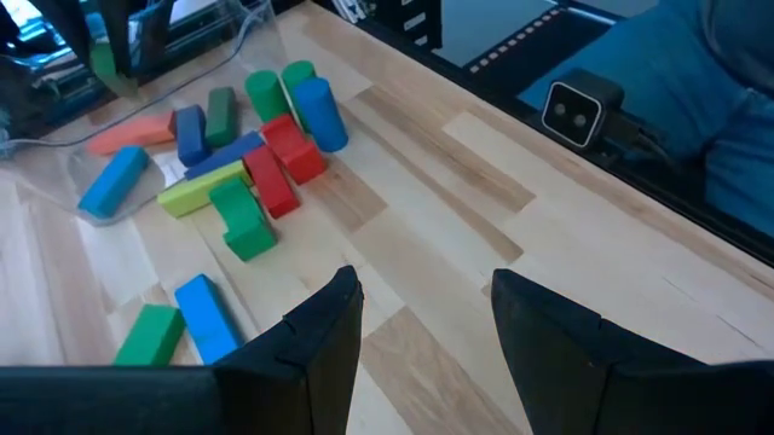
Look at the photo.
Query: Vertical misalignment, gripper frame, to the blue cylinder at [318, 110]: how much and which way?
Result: up by 3 cm
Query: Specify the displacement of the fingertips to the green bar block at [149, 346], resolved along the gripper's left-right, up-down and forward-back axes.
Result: left by 17 cm, down by 11 cm, forward by 12 cm
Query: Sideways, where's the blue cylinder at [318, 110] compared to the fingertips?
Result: left by 7 cm
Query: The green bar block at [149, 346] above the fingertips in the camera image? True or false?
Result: false
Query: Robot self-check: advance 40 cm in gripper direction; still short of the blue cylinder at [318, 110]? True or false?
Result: false
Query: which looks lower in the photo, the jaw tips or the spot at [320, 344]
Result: the spot at [320, 344]
